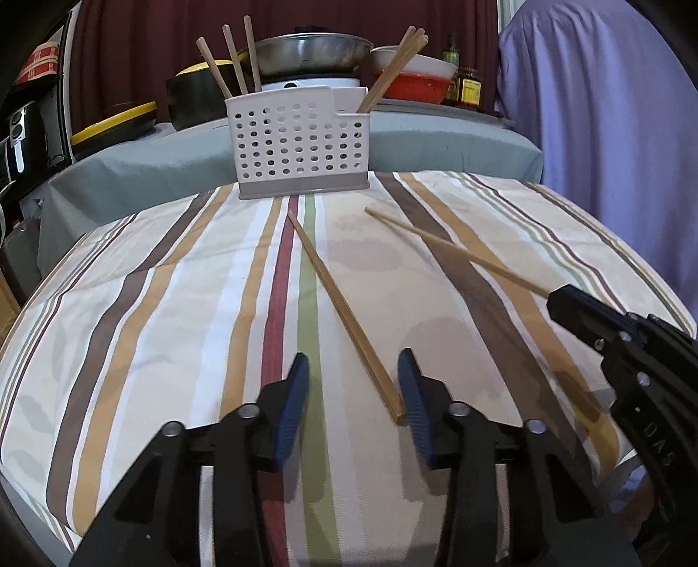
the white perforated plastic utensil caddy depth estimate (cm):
30.0
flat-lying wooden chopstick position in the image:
<345, 312>
